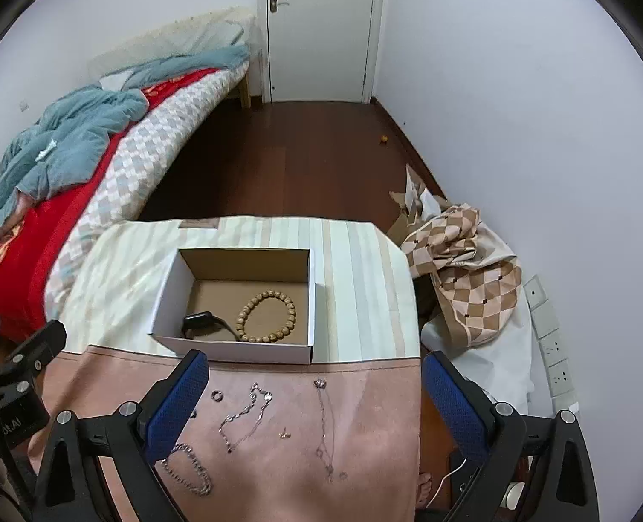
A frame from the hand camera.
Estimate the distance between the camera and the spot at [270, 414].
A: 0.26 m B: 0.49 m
A: 0.26 m
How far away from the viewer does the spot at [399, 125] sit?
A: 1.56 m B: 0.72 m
A: 1.56 m
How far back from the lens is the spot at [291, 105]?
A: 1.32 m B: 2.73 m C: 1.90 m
C: 1.90 m
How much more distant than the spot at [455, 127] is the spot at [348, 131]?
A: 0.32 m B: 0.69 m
B: 0.69 m
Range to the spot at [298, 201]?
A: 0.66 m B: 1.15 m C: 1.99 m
B: 1.15 m
